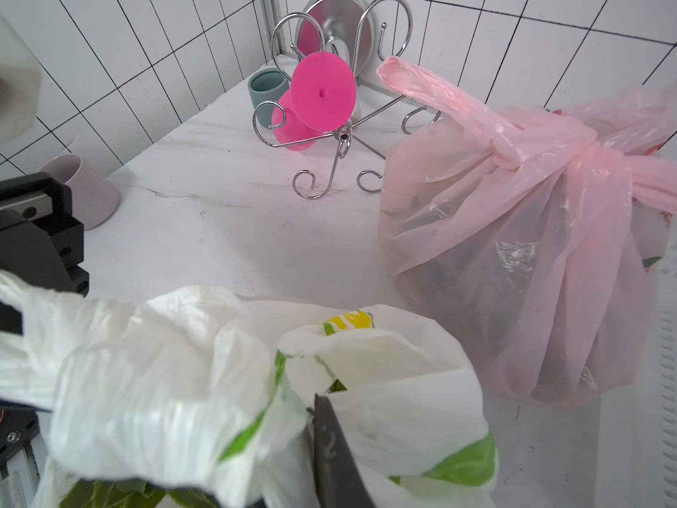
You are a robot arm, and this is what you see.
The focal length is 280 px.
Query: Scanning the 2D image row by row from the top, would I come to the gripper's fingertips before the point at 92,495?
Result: Yes
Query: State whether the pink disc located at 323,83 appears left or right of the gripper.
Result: Right
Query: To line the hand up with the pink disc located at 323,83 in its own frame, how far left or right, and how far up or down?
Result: 27 mm to the right; 105 mm up
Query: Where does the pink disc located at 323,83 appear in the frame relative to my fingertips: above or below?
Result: Above
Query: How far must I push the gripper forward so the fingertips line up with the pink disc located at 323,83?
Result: 302 mm
